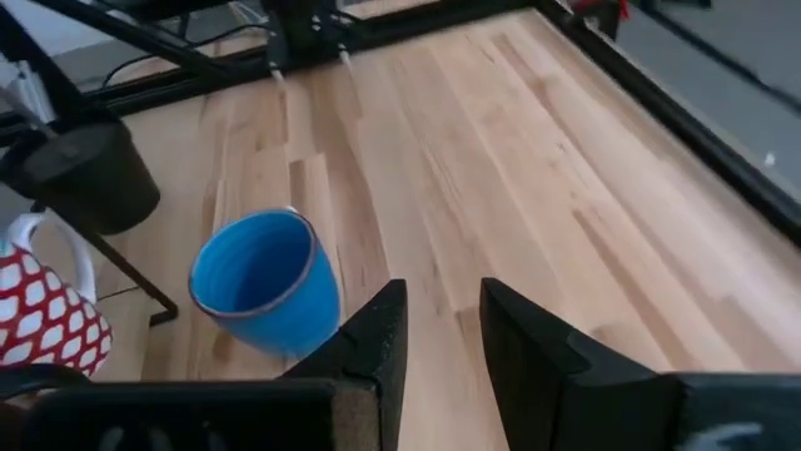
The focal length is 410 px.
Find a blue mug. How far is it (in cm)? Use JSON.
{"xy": [263, 282], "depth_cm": 31.5}
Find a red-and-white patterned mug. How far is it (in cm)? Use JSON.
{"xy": [54, 326], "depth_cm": 26.3}
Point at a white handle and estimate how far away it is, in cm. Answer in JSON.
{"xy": [23, 226], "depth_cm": 26.6}
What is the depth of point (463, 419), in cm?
28.3
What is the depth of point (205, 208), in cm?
46.4
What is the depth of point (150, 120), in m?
0.61
